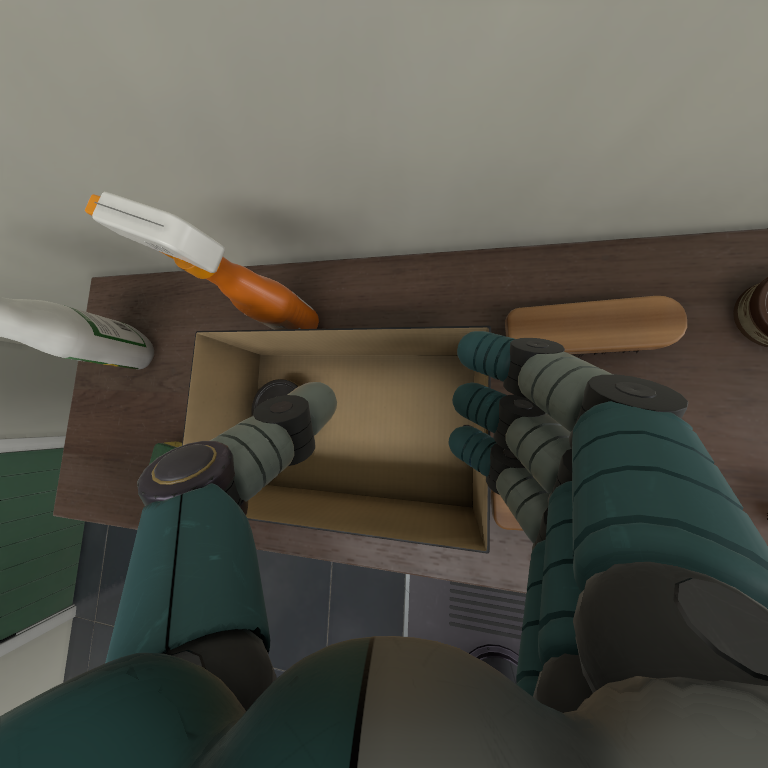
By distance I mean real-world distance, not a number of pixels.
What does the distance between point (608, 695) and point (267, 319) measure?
0.36 m

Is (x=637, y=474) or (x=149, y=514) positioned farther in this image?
(x=149, y=514)

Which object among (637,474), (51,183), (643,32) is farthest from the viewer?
(51,183)

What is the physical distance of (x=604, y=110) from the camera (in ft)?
0.68

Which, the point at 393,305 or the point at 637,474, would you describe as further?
the point at 393,305

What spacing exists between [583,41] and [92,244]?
1.963ft

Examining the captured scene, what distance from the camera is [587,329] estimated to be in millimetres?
303

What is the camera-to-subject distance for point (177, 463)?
117 millimetres

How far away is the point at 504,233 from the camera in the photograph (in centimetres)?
34.8

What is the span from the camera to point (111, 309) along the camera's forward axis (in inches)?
19.69

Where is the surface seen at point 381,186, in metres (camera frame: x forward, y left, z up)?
(0.285, 0.003, 0.198)

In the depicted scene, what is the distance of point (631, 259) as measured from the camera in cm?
33.8

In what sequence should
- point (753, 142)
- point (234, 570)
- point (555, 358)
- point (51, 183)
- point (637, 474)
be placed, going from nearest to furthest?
point (637, 474), point (234, 570), point (555, 358), point (753, 142), point (51, 183)

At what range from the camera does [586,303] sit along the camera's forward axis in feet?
1.01

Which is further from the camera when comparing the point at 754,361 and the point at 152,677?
the point at 754,361

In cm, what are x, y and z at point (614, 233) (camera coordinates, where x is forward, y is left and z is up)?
(33.9, -27.5, 17.9)

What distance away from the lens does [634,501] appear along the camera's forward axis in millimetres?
60

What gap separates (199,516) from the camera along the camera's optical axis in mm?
97

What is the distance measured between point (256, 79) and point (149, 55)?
0.218 feet

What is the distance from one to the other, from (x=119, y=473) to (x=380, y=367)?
457 millimetres

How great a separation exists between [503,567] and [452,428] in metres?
0.17

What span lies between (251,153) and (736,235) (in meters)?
0.52

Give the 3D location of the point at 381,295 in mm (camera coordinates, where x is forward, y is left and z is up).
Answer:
(399, 4, 124)
